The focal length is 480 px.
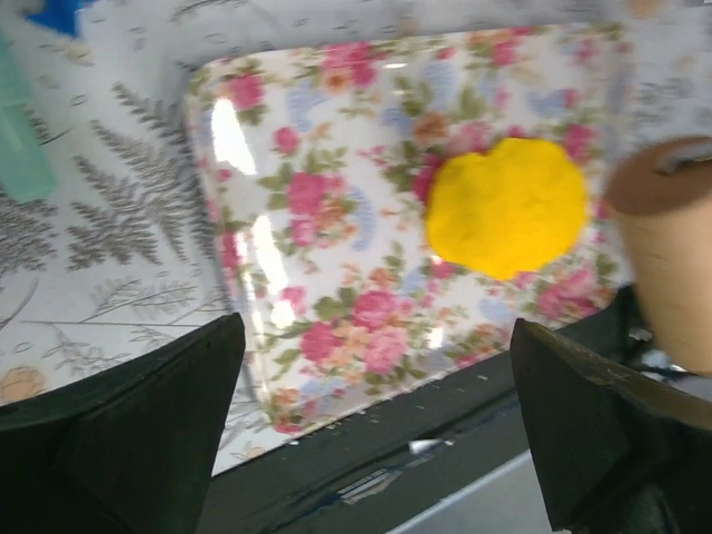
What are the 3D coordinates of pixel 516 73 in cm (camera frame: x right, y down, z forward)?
(10.3, -12.4, 30.1)

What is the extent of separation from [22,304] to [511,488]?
1.308 feet

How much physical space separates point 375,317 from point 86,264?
6.47 inches

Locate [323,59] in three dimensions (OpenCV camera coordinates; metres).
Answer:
(-0.016, -0.105, 0.244)

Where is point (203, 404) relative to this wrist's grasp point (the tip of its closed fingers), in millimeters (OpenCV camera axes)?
(-44, 14, -29)

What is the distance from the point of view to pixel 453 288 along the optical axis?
329mm

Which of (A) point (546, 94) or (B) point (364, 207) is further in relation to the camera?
(A) point (546, 94)

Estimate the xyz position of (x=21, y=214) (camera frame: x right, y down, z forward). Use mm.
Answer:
(-150, -24, 221)

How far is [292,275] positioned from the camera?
278 mm

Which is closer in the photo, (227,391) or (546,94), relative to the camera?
(227,391)

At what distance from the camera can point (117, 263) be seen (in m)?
0.243

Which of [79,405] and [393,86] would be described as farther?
[393,86]

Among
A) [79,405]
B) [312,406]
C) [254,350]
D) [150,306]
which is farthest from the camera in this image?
[312,406]

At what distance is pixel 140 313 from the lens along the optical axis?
10.00 inches

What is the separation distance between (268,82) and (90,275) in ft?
0.424

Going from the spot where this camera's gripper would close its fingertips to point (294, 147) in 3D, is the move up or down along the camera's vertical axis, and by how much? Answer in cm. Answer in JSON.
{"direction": "up", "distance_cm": 8.4}

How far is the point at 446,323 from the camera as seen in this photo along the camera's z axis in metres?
0.336

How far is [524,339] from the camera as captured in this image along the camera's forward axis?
5.17 inches

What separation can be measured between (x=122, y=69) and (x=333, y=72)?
10.0 centimetres

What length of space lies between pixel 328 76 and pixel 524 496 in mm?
403

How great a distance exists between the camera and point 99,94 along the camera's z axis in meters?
0.220

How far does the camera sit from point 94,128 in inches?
8.78

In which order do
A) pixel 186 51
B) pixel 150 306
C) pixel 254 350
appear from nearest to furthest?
pixel 186 51, pixel 150 306, pixel 254 350

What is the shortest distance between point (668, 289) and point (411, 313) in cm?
17.7

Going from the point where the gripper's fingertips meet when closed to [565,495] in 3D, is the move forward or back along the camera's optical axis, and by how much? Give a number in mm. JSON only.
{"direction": "back", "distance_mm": 48}

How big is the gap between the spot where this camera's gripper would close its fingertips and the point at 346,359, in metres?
0.168

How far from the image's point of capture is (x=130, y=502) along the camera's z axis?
0.283ft
